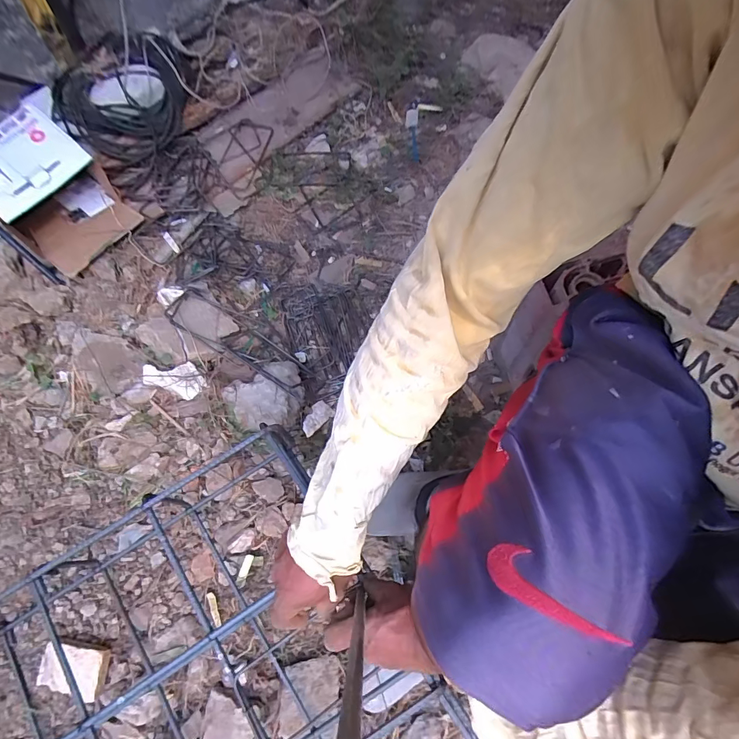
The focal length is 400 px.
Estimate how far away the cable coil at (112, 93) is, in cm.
94.9
